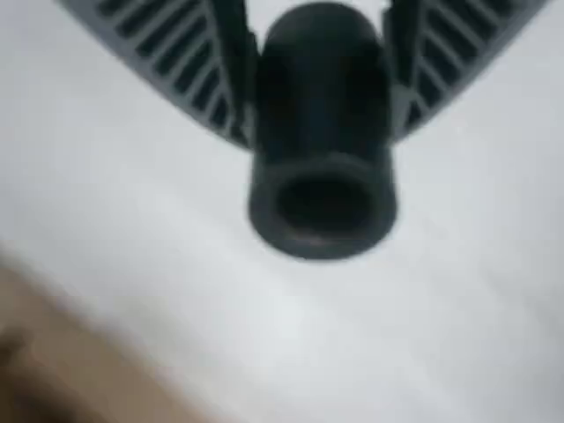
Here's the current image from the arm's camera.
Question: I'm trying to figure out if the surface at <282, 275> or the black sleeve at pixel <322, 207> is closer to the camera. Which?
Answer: The black sleeve at pixel <322, 207>

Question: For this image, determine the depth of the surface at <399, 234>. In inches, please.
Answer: About 9.5 in

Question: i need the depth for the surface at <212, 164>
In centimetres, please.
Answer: About 23.3 cm

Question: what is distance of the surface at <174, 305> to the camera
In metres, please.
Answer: About 0.237 m

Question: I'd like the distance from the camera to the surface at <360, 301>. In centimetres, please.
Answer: About 24.4 cm

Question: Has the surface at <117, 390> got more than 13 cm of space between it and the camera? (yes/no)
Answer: Yes

